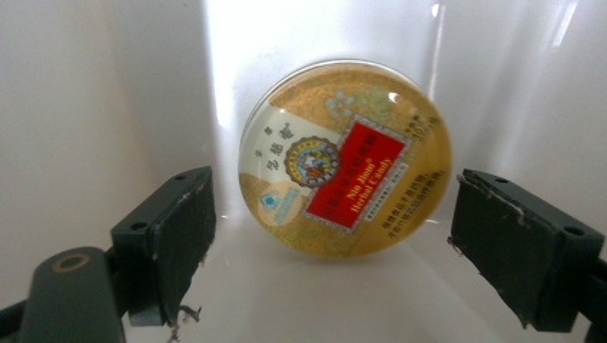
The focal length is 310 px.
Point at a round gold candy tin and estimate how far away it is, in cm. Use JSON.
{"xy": [347, 159], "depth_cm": 9.8}
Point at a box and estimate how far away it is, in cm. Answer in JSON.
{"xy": [88, 107], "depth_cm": 12.1}
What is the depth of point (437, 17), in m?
0.106
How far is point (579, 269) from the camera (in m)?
0.064
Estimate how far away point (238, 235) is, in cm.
14.8
